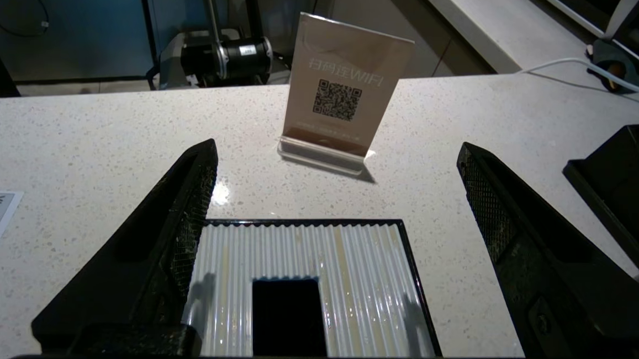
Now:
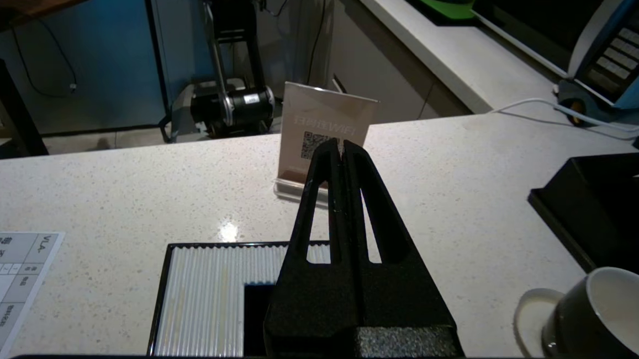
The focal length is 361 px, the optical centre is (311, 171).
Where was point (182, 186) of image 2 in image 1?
[169, 140]
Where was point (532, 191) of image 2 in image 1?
[569, 162]
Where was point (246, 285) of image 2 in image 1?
[254, 282]
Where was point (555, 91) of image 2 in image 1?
[588, 53]
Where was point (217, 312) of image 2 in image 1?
[215, 321]
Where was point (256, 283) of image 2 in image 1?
[269, 278]
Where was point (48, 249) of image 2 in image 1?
[0, 212]
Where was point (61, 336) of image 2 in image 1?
[15, 321]
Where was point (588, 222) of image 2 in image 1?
out of view
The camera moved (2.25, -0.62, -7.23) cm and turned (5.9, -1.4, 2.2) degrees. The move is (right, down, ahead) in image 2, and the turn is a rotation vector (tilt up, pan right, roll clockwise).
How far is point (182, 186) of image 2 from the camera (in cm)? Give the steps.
Match in image 1: (169, 140)
Lens distortion: small
Without the rotation = (169, 140) rotated by (-5.9, 1.4, -2.2) degrees = (179, 183)
Parallax in x = 179 - 182 = -3 px, too small to triangulate
Depth ~ 47.7 cm
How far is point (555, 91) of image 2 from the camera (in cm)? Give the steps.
Match in image 1: (588, 53)
Lens distortion: small
Without the rotation = (588, 53) rotated by (-5.9, 1.4, -2.2) degrees = (590, 81)
Parallax in x = 590 - 555 = 35 px
Pixels from centre = 590 - 311 = 279 px
Depth = (focal length * move right - pixels from centre * move ahead) / parallax = (361 * 2.25 - 279 * (-7.23)) / 35 = (812.25 - (-2017.17)) / 35 = 2829.42 / 35 = 80.8 cm
